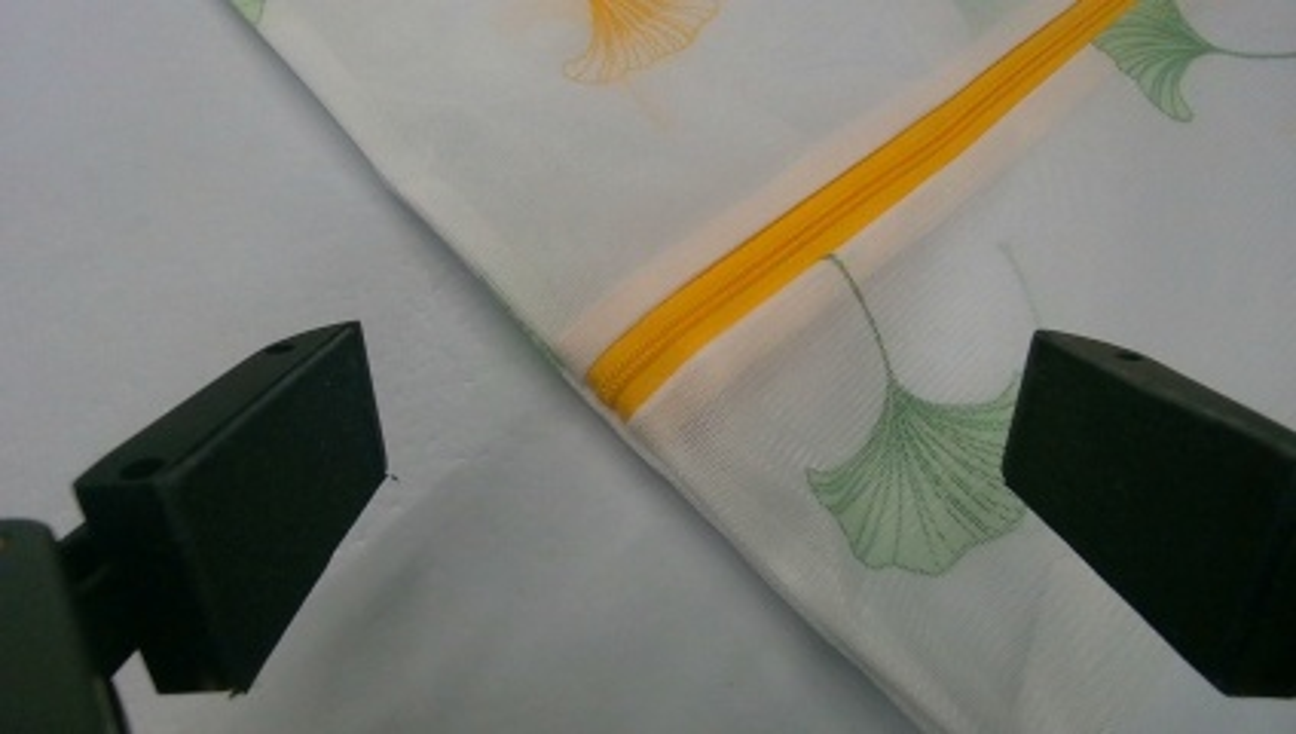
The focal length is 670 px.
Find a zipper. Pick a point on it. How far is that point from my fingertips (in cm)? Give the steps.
Where the fingertips would meet: at (707, 379), depth ≈ 11.2 cm
Zipper: at (845, 206), depth ≈ 14.8 cm
Forward = object depth − fingertip depth = 14.8 − 11.2 = 3.6 cm
Right of the fingertips ≈ 3.4 cm
Down from the fingertips ≈ -3.8 cm
Total distance = √(forward² + right² + down²) = √(3.6² + 3.4² + (-3.8)²) = 6.2 cm
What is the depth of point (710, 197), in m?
0.15
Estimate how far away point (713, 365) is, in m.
0.13
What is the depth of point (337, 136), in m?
0.15
